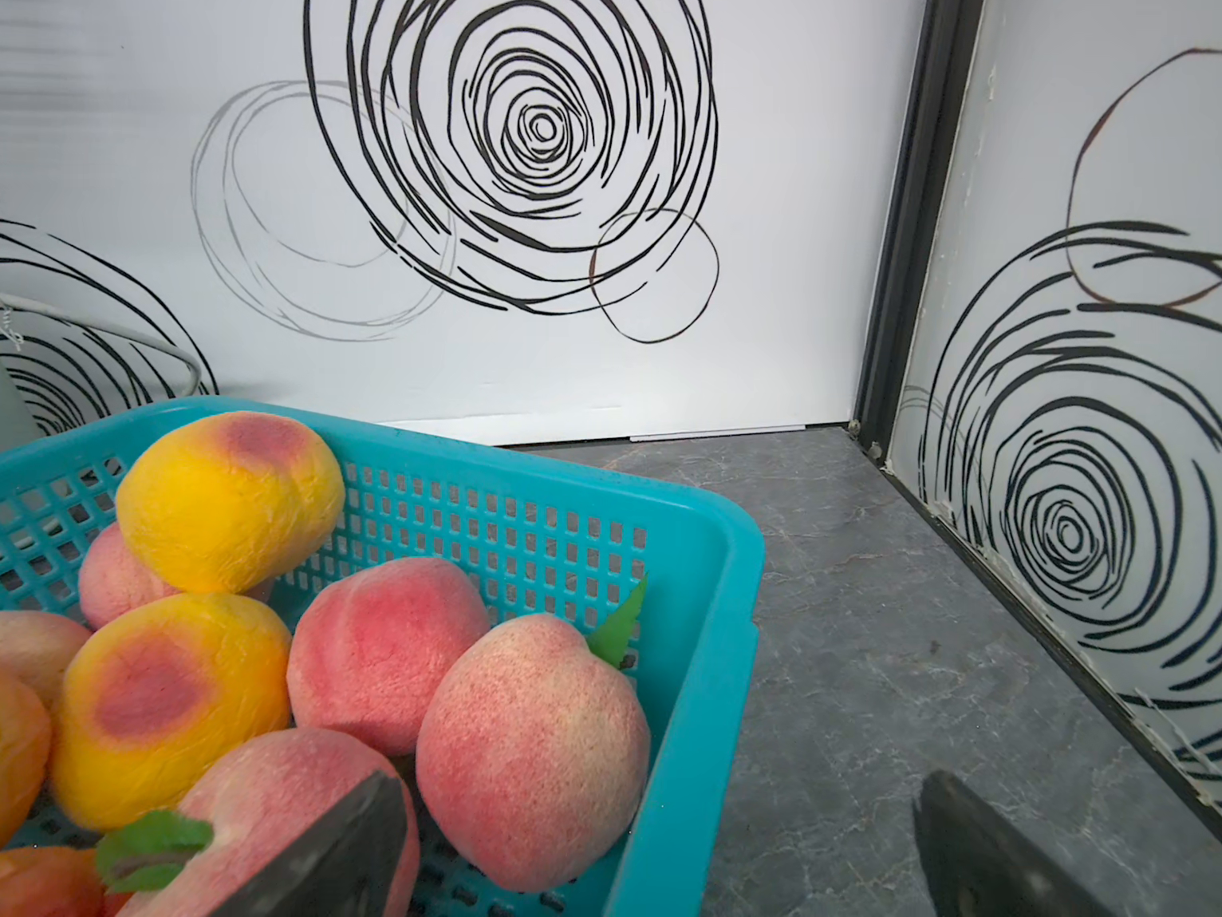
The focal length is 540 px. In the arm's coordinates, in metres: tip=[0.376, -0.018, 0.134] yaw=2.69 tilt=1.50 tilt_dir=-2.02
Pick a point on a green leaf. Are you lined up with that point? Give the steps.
Green leaf: pixel (609, 639)
Going straight down, the gripper lands at: (669, 836)
Offset right in the image ≈ -0.024 m
Offset up in the image ≈ 0.087 m
Image right, in the arm's axes = (cos(yaw), sin(yaw)) = (cos(2.69), sin(2.69)) = (-0.900, 0.436)
Image up, in the arm's axes = (-sin(yaw), cos(yaw)) = (-0.436, -0.900)
Move = offset right · image right + offset up · image up = -0.024 · (-0.900, 0.436) + 0.087 · (-0.436, -0.900) = (-0.016, -0.089) m
Goal = tip + move = (0.376, -0.018) + (-0.016, -0.089) = (0.360, -0.107) m
Length of the move = √((-0.016)² + (-0.089)²) = 0.090 m
Lined up (within 0.02 m)? 0.090 ≥ 0.02, so no
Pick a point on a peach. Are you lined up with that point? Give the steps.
Peach: pixel (535, 732)
Going straight down, the gripper lands at: (669, 836)
Offset right in the image ≈ -0.042 m
Offset up in the image ≈ 0.044 m
Image right, in the arm's axes = (cos(yaw), sin(yaw)) = (cos(2.69), sin(2.69)) = (-0.900, 0.436)
Image up, in the arm's axes = (-sin(yaw), cos(yaw)) = (-0.436, -0.900)
Move = offset right · image right + offset up · image up = -0.042 · (-0.900, 0.436) + 0.044 · (-0.436, -0.900) = (0.019, -0.058) m
Goal = tip + move = (0.376, -0.018) + (0.019, -0.058) = (0.395, -0.076) m
Length of the move = √(0.019² + (-0.058)²) = 0.061 m
Lined up (within 0.02 m)? 0.061 ≥ 0.02, so no
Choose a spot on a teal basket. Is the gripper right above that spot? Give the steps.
Teal basket: pixel (557, 532)
Going straight down, the gripper lands at: (669, 836)
Offset right in the image ≈ -0.052 m
Offset up in the image ≈ 0.132 m
Image right, in the arm's axes = (cos(yaw), sin(yaw)) = (cos(2.69), sin(2.69)) = (-0.900, 0.436)
Image up, in the arm's axes = (-sin(yaw), cos(yaw)) = (-0.436, -0.900)
Move = offset right · image right + offset up · image up = -0.052 · (-0.900, 0.436) + 0.132 · (-0.436, -0.900) = (-0.011, -0.141) m
Goal = tip + move = (0.376, -0.018) + (-0.011, -0.141) = (0.365, -0.159) m
Length of the move = √((-0.011)² + (-0.141)²) = 0.141 m
Lined up (within 0.02 m)? 0.141 ≥ 0.02, so no
